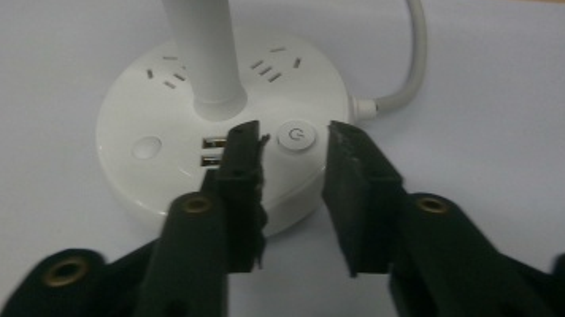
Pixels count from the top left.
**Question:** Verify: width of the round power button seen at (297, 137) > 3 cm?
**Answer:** no

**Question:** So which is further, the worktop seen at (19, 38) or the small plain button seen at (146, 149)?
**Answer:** the worktop

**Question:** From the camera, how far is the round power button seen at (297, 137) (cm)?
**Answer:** 14.2 cm

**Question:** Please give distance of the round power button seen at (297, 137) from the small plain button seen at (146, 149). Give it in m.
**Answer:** 0.064 m

